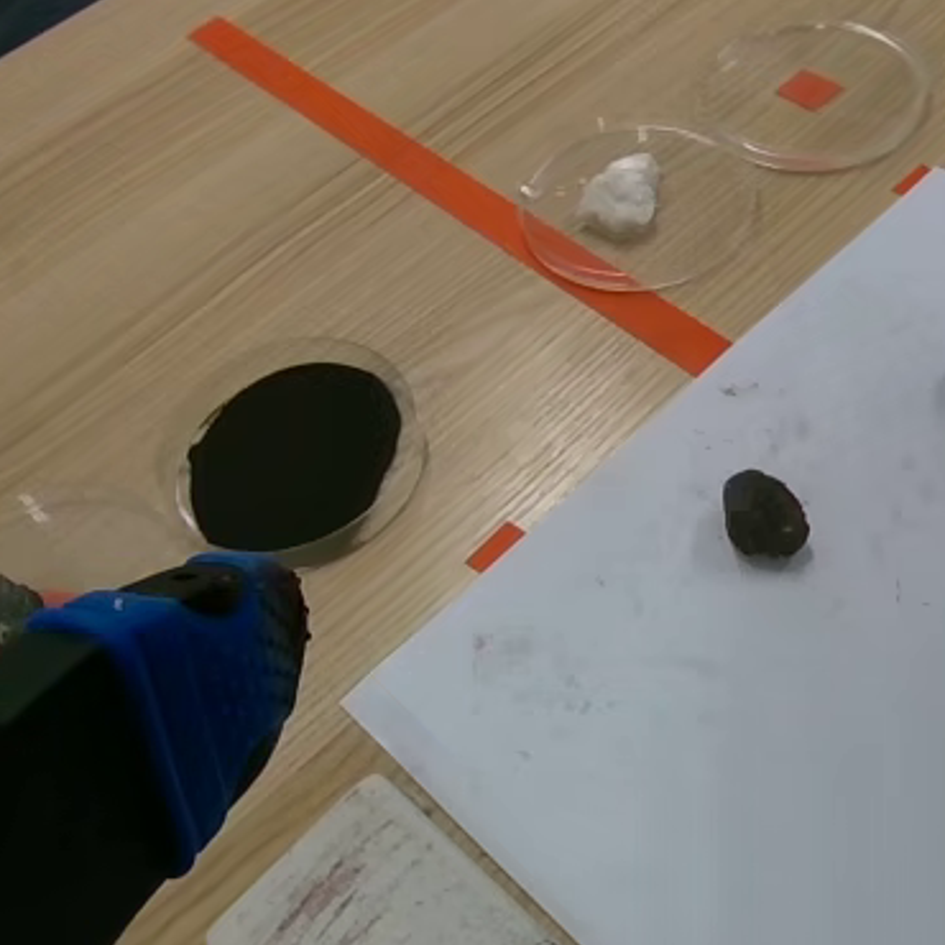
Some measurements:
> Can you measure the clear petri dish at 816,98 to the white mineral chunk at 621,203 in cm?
10.5 cm
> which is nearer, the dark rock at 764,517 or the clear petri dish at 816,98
The dark rock
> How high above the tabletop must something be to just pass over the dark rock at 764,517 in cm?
1.6 cm
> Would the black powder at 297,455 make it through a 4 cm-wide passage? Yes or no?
No
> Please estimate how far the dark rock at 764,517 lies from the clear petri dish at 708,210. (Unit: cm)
15.0 cm
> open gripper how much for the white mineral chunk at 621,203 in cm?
2.8 cm
